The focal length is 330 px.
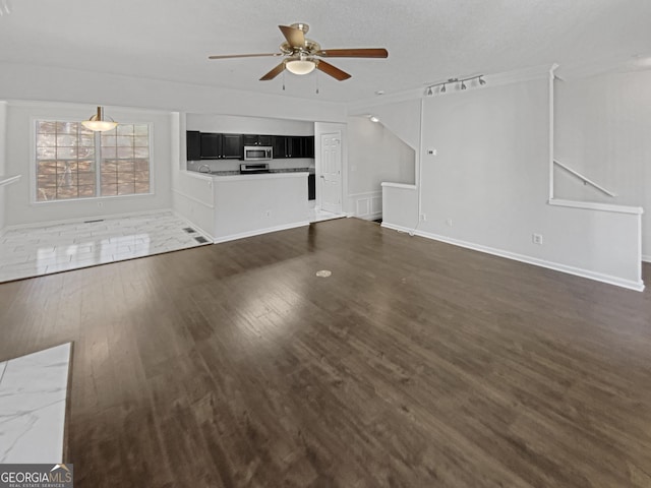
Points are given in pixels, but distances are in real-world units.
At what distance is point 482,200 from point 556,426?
13.5 feet

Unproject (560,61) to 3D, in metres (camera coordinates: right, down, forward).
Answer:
(3.05, -2.36, 4.28)

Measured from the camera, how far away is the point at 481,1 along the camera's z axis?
270cm

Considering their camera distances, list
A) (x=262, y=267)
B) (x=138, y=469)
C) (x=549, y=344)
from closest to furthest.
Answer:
(x=138, y=469), (x=549, y=344), (x=262, y=267)

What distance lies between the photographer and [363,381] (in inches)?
91.5

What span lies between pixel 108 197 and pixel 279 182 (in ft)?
15.0

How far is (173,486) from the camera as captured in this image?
1.57 meters

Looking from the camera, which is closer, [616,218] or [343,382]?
[343,382]

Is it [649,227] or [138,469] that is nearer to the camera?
[138,469]

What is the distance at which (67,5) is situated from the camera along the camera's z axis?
110 inches

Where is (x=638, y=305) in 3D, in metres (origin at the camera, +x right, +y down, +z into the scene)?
(3.29, 0.65, 3.48)

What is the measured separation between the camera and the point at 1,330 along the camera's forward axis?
302 cm

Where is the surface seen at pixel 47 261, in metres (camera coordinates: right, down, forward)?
(-4.16, 0.27, 4.94)

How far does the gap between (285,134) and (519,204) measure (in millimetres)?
6953

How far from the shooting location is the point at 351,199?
26.1ft

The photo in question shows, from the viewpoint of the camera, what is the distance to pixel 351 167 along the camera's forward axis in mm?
7855

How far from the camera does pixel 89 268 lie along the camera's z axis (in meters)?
4.66

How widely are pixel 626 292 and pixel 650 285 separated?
0.50 m

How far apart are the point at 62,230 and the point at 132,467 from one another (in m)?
7.11

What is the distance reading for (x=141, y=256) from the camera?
17.1ft

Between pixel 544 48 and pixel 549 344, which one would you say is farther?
pixel 544 48

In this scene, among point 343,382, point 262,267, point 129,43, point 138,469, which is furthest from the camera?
point 262,267

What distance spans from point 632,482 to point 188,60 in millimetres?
5478
